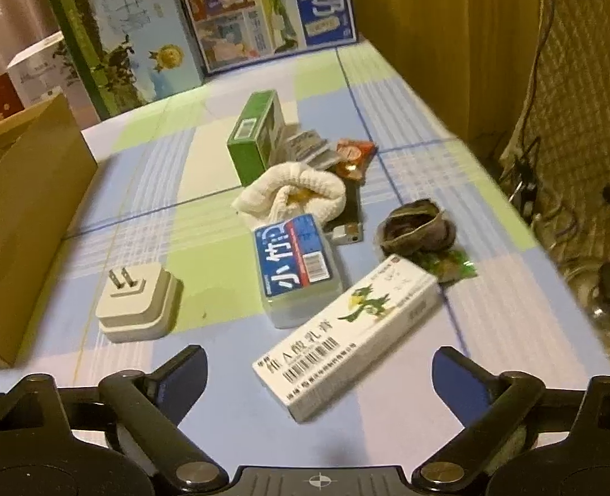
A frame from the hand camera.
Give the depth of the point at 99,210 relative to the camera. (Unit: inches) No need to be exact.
19 in
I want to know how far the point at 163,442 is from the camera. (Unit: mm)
65 mm
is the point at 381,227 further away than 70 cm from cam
No
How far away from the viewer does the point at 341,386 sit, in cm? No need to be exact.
25 cm
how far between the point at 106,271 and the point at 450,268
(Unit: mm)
323 mm
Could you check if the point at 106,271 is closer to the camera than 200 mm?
No
